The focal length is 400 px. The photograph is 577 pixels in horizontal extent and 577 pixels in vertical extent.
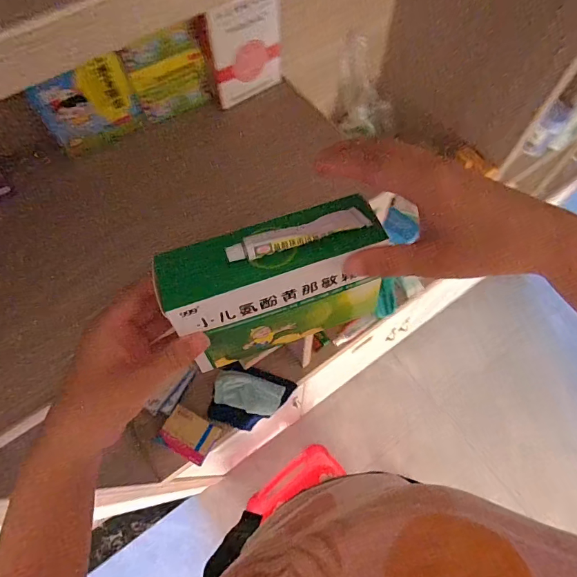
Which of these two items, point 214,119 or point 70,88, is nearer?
point 70,88

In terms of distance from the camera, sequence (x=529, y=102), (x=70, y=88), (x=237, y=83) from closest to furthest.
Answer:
1. (x=70, y=88)
2. (x=237, y=83)
3. (x=529, y=102)

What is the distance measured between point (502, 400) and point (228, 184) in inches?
67.48

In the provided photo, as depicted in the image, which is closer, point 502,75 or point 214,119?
point 214,119

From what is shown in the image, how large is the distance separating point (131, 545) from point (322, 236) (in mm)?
1823

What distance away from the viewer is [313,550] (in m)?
0.220

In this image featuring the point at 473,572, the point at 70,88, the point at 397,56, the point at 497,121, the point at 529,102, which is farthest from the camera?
the point at 397,56

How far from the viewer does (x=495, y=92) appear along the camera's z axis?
0.600 metres

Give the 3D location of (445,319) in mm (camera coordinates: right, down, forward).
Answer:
(724, 142, 1828)

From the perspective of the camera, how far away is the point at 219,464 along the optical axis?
157.1 cm

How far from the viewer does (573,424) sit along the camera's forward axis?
169.2 centimetres

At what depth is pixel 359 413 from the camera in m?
1.765

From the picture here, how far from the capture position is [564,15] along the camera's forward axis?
466 mm

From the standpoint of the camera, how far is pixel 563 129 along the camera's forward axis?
2.429 feet

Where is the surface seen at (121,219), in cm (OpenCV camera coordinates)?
(-21.8, -9.0, 51.7)

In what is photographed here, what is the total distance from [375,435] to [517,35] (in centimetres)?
156.5

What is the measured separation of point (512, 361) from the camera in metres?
1.764

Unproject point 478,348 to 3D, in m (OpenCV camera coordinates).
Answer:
(0.865, 0.275, 1.804)

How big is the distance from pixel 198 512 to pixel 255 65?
1.726 metres

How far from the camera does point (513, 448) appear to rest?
5.733 feet

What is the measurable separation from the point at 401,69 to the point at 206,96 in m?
0.413

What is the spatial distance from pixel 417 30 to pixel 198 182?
0.454 meters

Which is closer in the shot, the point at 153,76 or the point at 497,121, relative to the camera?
the point at 153,76
